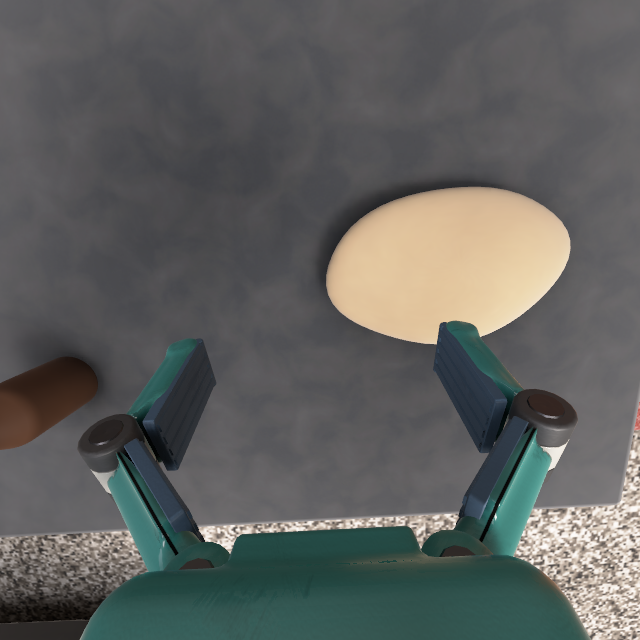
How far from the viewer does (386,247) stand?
263 mm

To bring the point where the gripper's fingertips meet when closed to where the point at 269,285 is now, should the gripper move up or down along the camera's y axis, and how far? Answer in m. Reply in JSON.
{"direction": "up", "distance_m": 0.048}

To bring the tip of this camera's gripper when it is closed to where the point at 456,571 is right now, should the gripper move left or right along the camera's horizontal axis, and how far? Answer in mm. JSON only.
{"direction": "right", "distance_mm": 19}

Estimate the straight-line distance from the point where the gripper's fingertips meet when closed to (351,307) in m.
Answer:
0.15

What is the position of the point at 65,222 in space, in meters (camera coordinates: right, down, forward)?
(-0.242, -0.093, 0.301)

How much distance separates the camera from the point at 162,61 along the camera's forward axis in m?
0.27

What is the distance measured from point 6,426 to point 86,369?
85mm

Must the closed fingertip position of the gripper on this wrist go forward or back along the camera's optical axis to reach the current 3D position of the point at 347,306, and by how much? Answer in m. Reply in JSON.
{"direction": "forward", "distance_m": 0.145}

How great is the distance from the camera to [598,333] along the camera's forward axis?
12.75 inches

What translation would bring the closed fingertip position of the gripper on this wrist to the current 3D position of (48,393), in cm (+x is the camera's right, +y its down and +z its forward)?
(-24.1, 5.1, 14.4)

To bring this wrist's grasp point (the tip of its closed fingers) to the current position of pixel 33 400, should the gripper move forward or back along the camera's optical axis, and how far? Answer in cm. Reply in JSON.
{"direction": "forward", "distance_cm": 13.0}

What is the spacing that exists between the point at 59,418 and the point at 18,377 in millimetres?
49

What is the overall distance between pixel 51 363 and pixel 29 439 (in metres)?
0.07

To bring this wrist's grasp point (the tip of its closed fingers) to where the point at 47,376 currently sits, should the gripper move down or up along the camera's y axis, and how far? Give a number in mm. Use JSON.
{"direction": "down", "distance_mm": 38}

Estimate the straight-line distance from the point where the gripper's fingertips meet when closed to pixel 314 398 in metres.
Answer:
0.22

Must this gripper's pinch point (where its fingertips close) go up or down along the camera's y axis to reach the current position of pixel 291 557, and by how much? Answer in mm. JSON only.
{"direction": "down", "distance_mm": 25}

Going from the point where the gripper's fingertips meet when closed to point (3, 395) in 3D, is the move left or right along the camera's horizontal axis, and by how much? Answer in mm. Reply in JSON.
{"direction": "left", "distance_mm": 256}

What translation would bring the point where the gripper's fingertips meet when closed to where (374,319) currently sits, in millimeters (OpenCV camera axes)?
(47, -14, 145)

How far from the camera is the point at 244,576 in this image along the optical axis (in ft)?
0.16

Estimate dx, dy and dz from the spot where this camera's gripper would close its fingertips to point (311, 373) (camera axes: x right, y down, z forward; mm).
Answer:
(-10, 43, 201)
